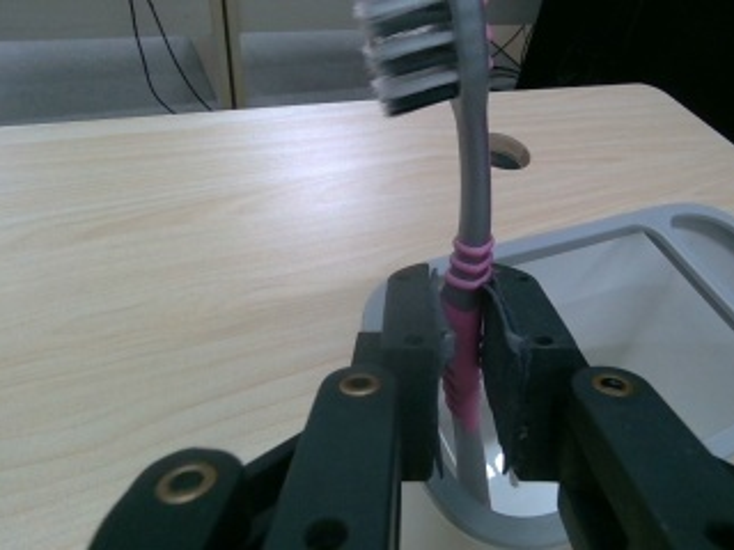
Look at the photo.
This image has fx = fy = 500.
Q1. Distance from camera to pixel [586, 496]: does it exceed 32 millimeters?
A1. Yep

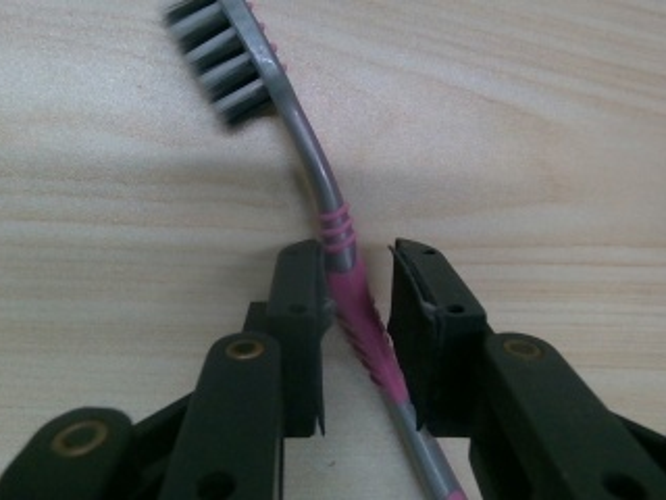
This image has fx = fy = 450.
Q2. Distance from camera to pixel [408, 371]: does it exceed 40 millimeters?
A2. Yep

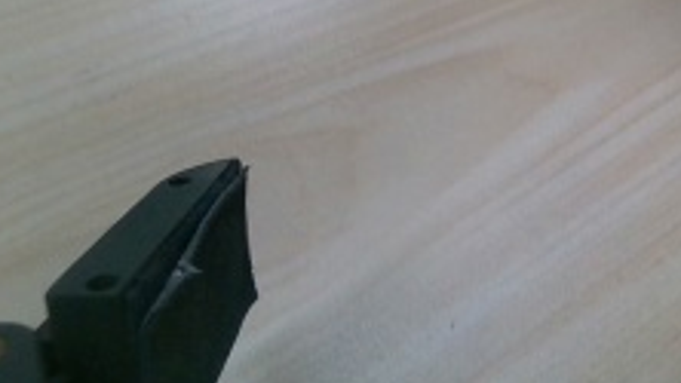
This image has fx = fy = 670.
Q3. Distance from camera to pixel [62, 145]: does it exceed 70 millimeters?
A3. Yep

